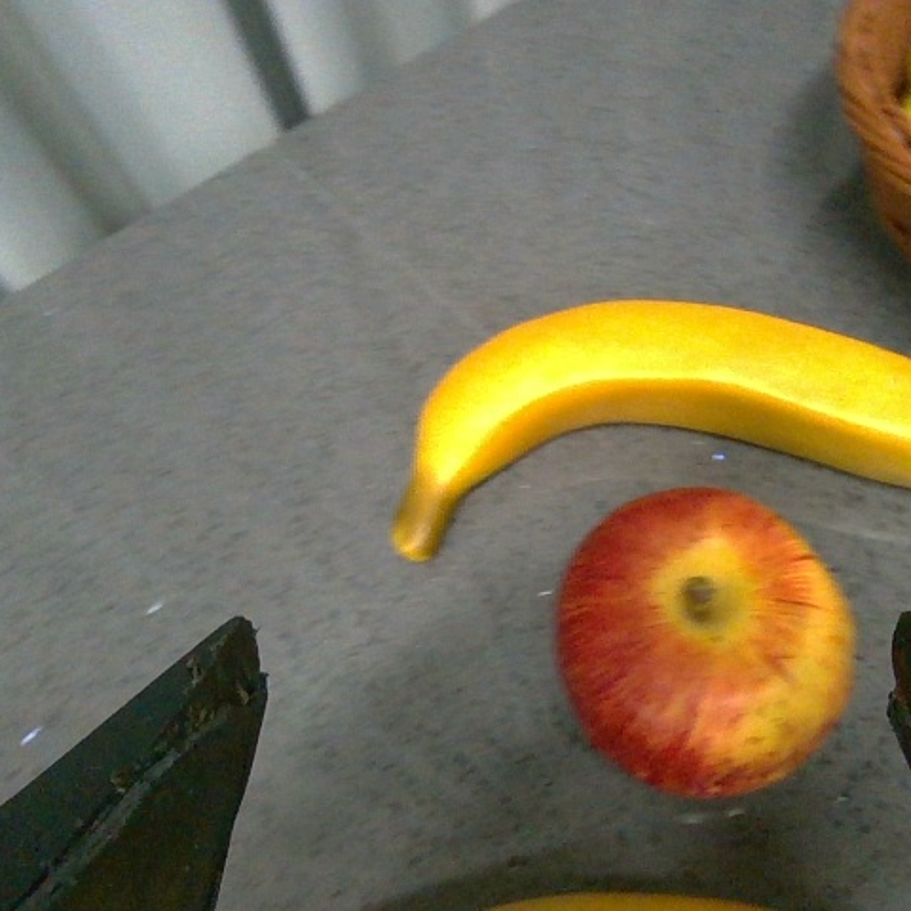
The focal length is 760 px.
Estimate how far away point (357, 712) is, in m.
0.228
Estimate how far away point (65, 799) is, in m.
0.070
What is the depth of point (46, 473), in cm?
29.7
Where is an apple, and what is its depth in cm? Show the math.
Location: (706, 636)
Endpoints: (605, 518), (794, 770)
Span in pixels = √((794 − 605)² + (770 − 518)²) = 315 px
Real span ≈ 6.7 cm
Distance from the camera = focal length × real span ÷ span in pixels = 760 × 6.7 ÷ 315 = 16.2 cm
